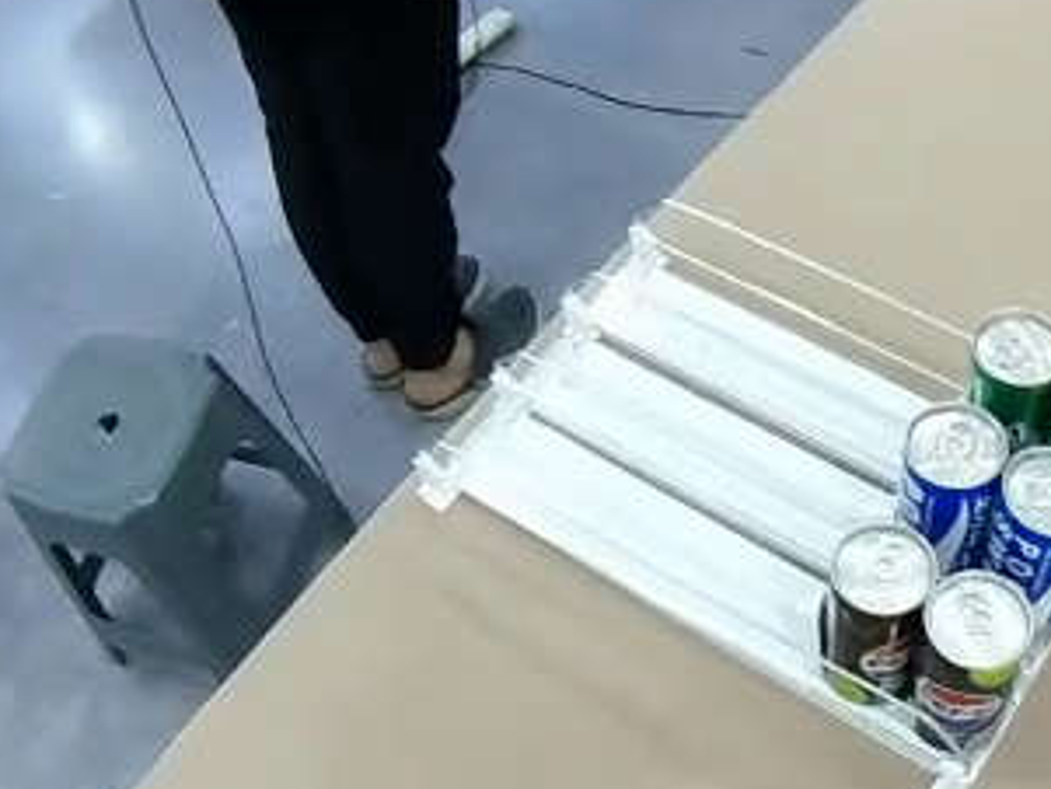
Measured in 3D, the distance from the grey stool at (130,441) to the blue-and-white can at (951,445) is 44.7 inches.
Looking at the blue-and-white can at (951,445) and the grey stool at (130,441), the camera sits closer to the blue-and-white can.
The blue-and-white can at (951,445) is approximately 1.8 inches in width.
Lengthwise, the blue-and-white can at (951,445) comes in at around 2.8 inches.
